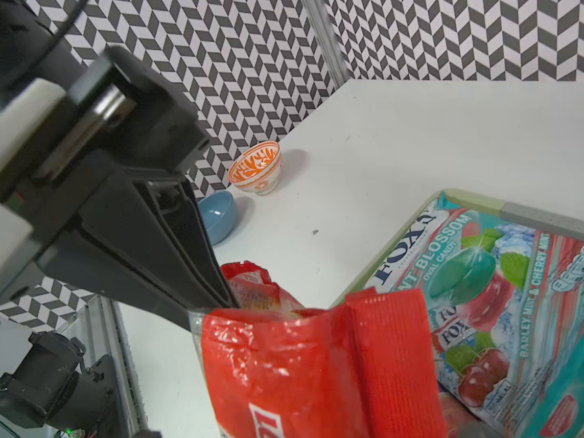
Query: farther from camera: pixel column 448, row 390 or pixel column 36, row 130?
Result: pixel column 448, row 390
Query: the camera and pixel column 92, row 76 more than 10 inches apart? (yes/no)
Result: no
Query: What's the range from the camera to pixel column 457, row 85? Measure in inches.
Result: 23.4 inches
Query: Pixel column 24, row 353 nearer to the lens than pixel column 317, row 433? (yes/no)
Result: no
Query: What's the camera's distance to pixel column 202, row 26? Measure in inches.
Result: 26.4 inches
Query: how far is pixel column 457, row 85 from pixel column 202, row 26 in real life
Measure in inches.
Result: 18.6 inches
